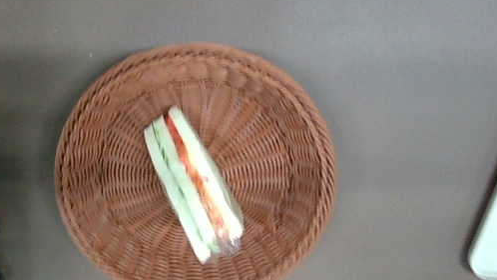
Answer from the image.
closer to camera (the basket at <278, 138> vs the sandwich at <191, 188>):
sandwich
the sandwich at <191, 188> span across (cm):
5
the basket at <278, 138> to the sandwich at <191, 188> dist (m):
0.13
